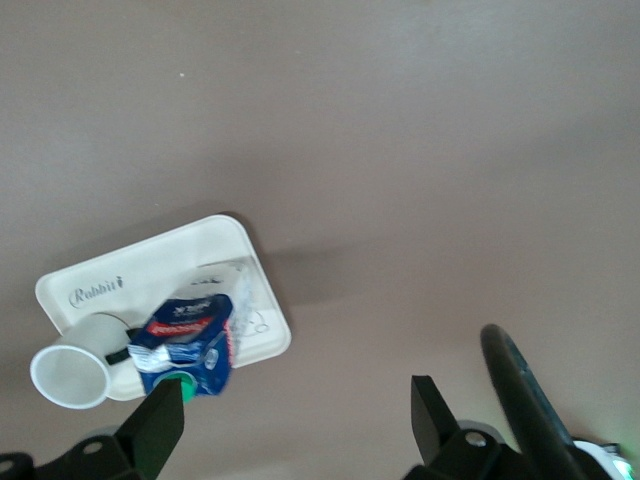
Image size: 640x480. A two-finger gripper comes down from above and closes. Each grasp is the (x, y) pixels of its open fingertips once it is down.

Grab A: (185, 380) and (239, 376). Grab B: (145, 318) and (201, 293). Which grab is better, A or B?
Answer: A

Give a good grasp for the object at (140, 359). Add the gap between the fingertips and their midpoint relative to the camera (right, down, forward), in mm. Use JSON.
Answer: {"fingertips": [[182, 378], [239, 360]], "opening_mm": 58, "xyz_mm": [-103, 119, 358]}

